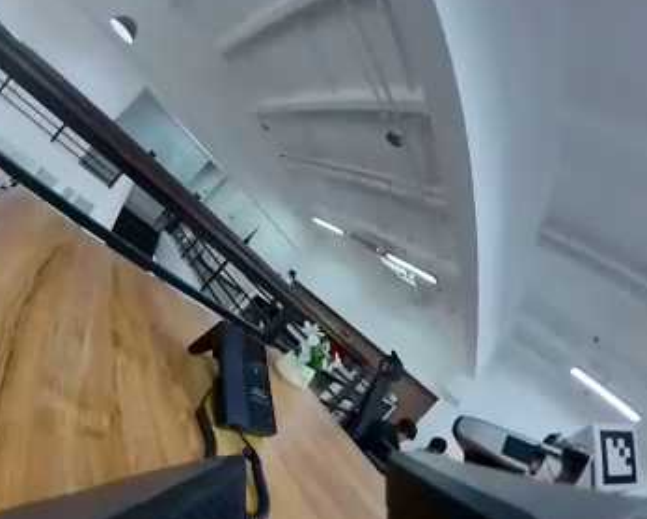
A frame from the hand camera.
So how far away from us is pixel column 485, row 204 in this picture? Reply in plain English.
Roughly 176 cm from the viewpoint.

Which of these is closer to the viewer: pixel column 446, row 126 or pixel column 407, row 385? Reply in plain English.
I'd say pixel column 446, row 126.

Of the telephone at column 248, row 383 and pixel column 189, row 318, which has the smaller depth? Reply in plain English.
Should be the telephone at column 248, row 383.

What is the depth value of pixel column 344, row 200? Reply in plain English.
Close to 605 cm.

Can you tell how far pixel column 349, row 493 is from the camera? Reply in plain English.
44 cm or so.

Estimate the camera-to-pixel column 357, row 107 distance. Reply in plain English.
The depth is 381 cm.

